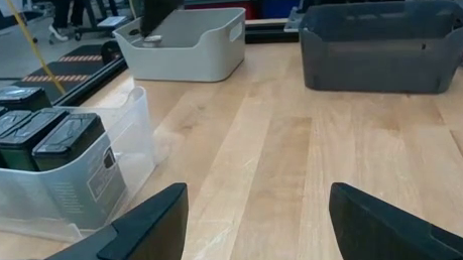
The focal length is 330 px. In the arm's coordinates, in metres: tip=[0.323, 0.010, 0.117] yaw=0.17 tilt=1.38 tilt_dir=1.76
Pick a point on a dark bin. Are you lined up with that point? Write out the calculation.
Dark bin: at (362, 56)
Spot straight below the gripper: below the picture
Offset right in the picture ≈ 0.147 m
Offset up in the picture ≈ 0.311 m
Picture right, in the arm's axes = (cos(yaw), sin(yaw)) = (cos(0.17), sin(0.17)) = (0.986, 0.169)
Picture up, in the arm's axes = (-sin(yaw), cos(yaw)) = (-0.169, 0.986)
Move = offset right × picture right + offset up × picture up = 0.147 × (0.986, 0.169) + 0.311 × (-0.169, 0.986) = (0.092, 0.331) m
New position = tip + move = (0.323, 0.010) + (0.092, 0.331) = (0.415, 0.341) m
Distance to move = √(0.092² + 0.331²) = 0.344 m
Lined up (within 0.02 m)? 0.344 ≥ 0.02, so no
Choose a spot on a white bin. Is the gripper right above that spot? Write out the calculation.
White bin: at (199, 54)
Spot straight below the gripper: below the picture
Offset right in the picture ≈ -0.061 m
Offset up in the picture ≈ 0.398 m
Picture right, in the arm's axes = (cos(yaw), sin(yaw)) = (cos(0.17), sin(0.17)) = (0.986, 0.169)
Picture up, in the arm's axes = (-sin(yaw), cos(yaw)) = (-0.169, 0.986)
Move = offset right × picture right + offset up × picture up = -0.061 × (0.986, 0.169) + 0.398 × (-0.169, 0.986) = (-0.127, 0.382) m
New position = tip + move = (0.323, 0.010) + (-0.127, 0.382) = (0.196, 0.392) m
Distance to move = √((-0.127)² + 0.382²) = 0.403 m
Lined up (within 0.02 m)? 0.403 ≥ 0.02, so no
